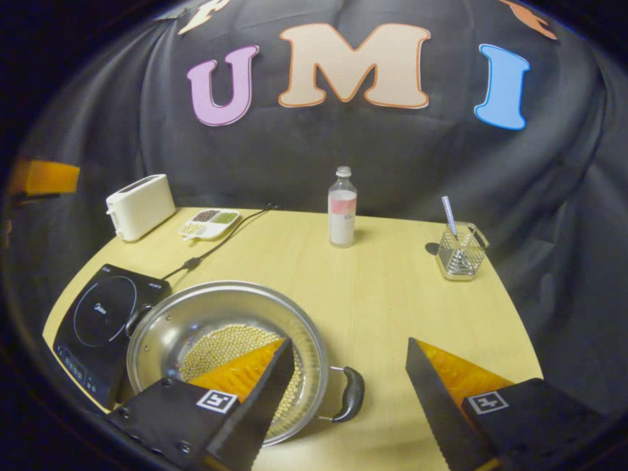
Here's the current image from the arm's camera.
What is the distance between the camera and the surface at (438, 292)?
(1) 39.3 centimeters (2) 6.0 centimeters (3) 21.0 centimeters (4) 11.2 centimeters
1

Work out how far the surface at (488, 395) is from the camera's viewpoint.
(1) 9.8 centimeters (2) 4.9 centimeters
2

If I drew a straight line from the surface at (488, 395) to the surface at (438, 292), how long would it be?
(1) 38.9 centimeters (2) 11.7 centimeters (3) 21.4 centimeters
1

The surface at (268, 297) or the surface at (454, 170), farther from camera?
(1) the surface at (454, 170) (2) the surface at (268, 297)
1

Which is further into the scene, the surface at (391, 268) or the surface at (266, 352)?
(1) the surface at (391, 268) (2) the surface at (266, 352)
1

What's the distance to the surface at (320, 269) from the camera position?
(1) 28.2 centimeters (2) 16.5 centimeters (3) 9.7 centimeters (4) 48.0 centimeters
4

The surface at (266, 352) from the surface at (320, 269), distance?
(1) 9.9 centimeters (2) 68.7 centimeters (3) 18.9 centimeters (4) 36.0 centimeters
4

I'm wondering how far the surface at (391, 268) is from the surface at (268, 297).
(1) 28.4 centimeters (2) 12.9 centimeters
1

